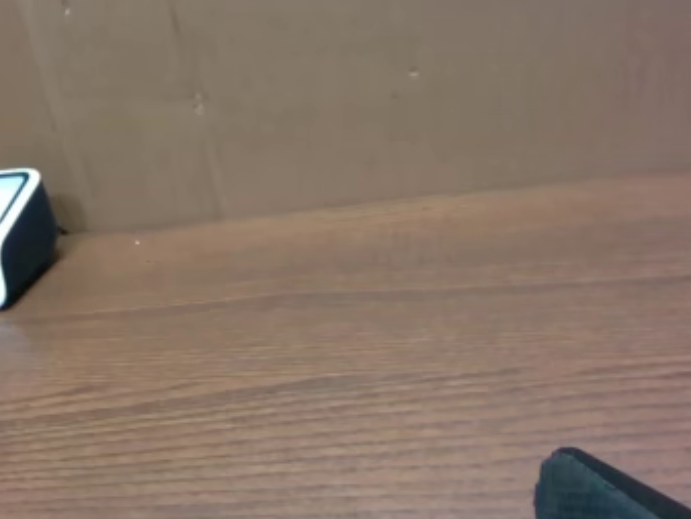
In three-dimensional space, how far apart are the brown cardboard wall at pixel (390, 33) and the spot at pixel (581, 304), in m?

0.266 metres

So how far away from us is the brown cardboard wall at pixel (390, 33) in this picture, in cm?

56.6 centimetres

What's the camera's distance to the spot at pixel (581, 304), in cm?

45.8 centimetres

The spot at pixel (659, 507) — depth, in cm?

8.2 centimetres

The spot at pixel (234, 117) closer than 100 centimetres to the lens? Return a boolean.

True

